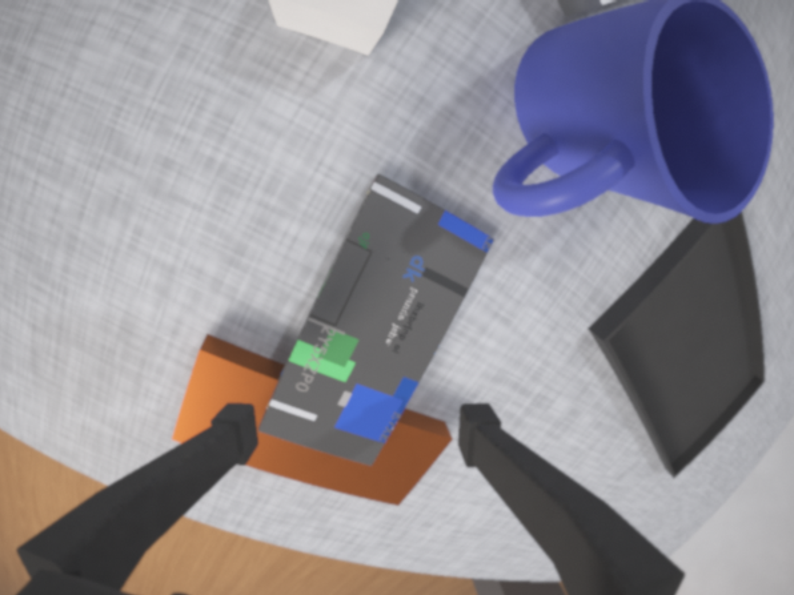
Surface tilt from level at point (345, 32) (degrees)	90
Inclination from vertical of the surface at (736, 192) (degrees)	0
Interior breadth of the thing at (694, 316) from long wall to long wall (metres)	0.119
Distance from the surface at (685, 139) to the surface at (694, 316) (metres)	0.133
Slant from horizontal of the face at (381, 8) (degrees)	0
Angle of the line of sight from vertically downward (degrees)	25
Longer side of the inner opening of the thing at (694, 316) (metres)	0.203
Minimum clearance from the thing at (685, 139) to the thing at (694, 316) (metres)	0.059
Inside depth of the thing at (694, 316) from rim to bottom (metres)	0.012
